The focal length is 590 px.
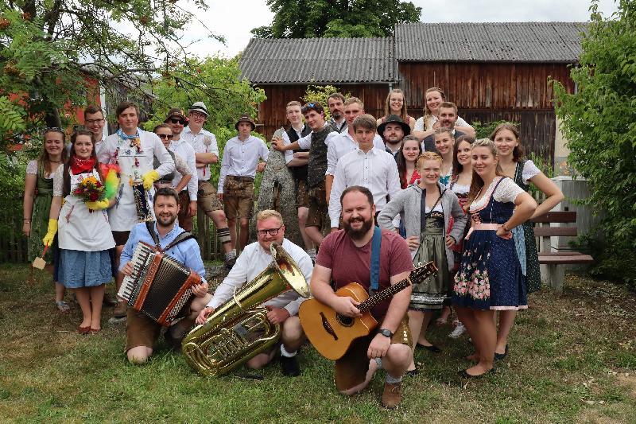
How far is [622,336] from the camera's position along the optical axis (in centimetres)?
598

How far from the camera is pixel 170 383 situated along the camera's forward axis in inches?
182

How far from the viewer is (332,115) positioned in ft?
24.5

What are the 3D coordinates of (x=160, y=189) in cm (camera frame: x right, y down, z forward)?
(-145, -20, 537)

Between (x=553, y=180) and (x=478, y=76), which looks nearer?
(x=553, y=180)

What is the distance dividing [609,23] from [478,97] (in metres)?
18.9

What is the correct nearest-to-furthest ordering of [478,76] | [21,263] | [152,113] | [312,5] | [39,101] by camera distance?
1. [39,101]
2. [152,113]
3. [21,263]
4. [478,76]
5. [312,5]

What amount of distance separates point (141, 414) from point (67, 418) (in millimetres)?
506

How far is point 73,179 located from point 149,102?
204cm

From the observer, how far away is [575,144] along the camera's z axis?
820 centimetres

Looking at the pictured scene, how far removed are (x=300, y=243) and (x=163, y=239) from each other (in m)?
2.73

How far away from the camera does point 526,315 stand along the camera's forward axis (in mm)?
6609

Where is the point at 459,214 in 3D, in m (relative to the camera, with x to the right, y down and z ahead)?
(1.22, 0.02, 5.02)

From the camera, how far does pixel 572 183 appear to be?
895 centimetres

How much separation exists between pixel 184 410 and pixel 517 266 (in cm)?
284

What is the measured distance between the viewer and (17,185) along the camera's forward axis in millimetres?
8742

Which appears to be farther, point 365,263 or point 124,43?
point 124,43

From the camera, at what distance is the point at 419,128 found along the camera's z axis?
22.7 feet

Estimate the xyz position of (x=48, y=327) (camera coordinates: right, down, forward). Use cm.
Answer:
(-291, 124, 630)

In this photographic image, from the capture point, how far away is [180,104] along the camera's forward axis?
10.8 metres

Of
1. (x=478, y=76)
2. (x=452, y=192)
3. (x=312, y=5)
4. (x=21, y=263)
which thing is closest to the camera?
(x=452, y=192)

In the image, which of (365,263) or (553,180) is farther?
(553,180)

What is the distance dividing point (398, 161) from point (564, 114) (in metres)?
3.43
